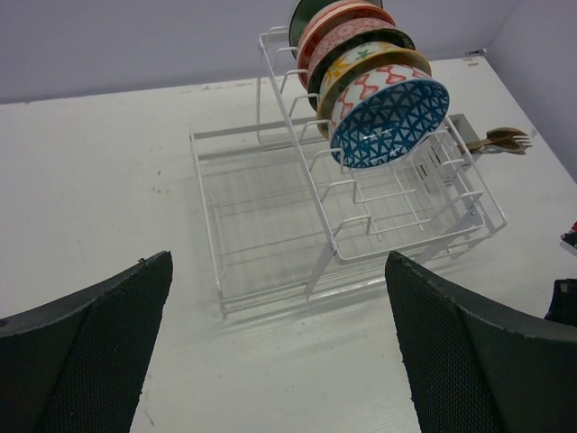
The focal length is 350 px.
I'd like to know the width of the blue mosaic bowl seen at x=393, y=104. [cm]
Probably around 10.9 cm.
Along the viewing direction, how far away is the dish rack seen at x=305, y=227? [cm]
It's about 59.0 cm away.
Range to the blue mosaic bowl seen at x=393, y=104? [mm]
Estimated at 368 mm.
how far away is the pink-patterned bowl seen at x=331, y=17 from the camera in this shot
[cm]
It's roughly 33.9 cm from the lens.
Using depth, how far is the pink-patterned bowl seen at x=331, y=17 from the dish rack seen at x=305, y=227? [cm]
That's roughly 32.8 cm.
